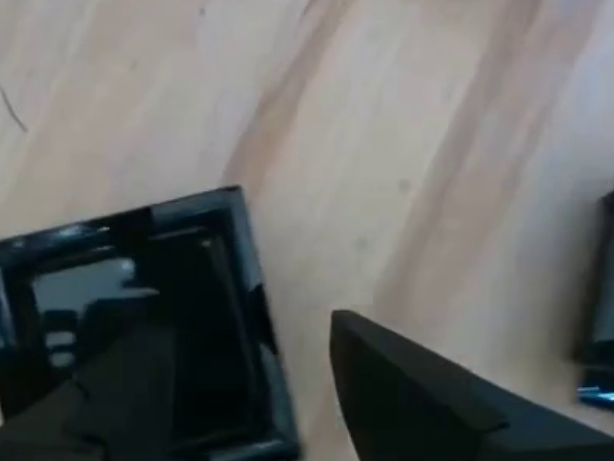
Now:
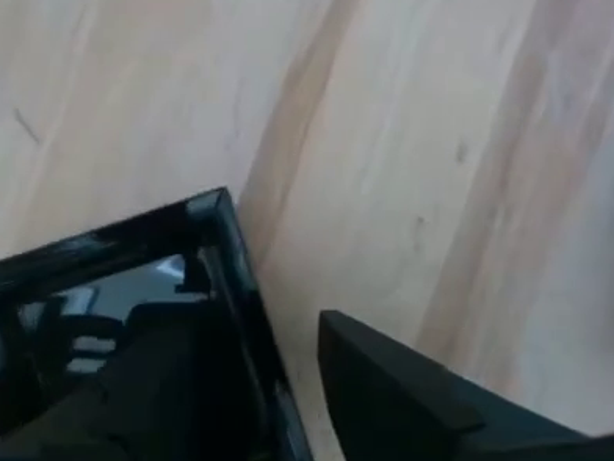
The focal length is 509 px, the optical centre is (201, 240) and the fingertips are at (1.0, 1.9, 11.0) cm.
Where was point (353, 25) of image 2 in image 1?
[323, 62]
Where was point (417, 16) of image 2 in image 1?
[379, 62]
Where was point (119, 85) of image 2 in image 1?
[106, 88]
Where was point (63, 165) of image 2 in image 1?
[45, 157]
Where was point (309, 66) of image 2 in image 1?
[280, 95]
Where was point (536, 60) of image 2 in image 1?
[473, 115]
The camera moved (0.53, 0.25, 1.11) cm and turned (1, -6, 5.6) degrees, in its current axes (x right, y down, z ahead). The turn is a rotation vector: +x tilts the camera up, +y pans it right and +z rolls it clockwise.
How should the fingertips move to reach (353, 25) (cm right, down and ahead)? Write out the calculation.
Same point in image 1: (323, 62)
Lens distortion: small
Without the rotation = (323, 62) rotated by (-1, 6, -5.6) degrees = (362, 53)
Parallax in y = 53 - 25 = 28 px
Pixels from centre = 53 - 240 = -187 px
Depth = (focal length · move down - pixels from centre · move ahead) / parallax = (509 · 0.25 - (-187) · 1.11) / 28 = (127.25 - (-207.57)) / 28 = 334.82 / 28 = 12.0 cm
Right of the camera = (x - centre x) · depth / focal length = (353 - 201) · 12.0 / 509 = 3.6 cm
Down from the camera = (y - centre y) · depth / focal length = (25 - 240) · 12.0 / 509 = -5.1 cm
From the fingertips = (right, down, depth) - fingertips = (3.6, -5.1, 12.0) - (1.0, 1.9, 11.0) = (2.6, -7.0, 1.0) cm
Would the fingertips close on that exact spot? no
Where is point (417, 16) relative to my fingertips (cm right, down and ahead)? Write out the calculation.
Same point in image 1: (379, 62)
Lens distortion: small
Without the rotation = (379, 62) rotated by (-1, 6, -5.6) degrees = (421, 45)
Parallax in y = 45 - 16 = 29 px
Pixels from centre = 45 - 240 = -195 px
Depth = (focal length · move down - pixels from centre · move ahead) / parallax = (509 · 0.25 - (-195) · 1.11) / 29 = (127.25 - (-216.45)) / 29 = 343.7 / 29 = 11.9 cm
Right of the camera = (x - centre x) · depth / focal length = (417 - 201) · 11.9 / 509 = 5.0 cm
Down from the camera = (y - centre y) · depth / focal length = (16 - 240) · 11.9 / 509 = -5.2 cm
From the fingertips = (right, down, depth) - fingertips = (5.0, -5.2, 11.9) - (1.0, 1.9, 11.0) = (4.0, -7.1, 0.9) cm
Would the fingertips close on that exact spot? no
